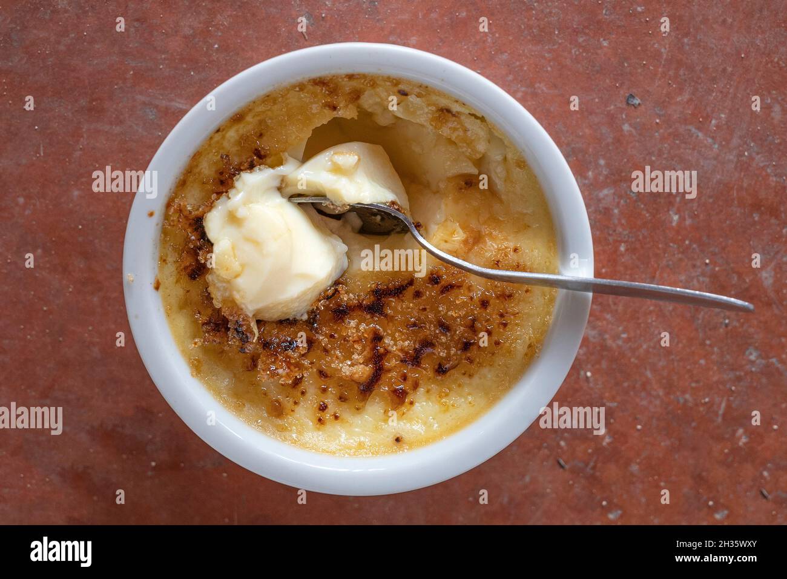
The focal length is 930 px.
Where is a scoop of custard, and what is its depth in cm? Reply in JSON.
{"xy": [289, 232], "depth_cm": 23.4}
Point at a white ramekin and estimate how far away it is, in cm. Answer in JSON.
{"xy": [387, 465], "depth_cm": 23.8}
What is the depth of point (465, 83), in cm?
22.8
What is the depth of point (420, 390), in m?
0.25
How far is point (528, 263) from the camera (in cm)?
24.0
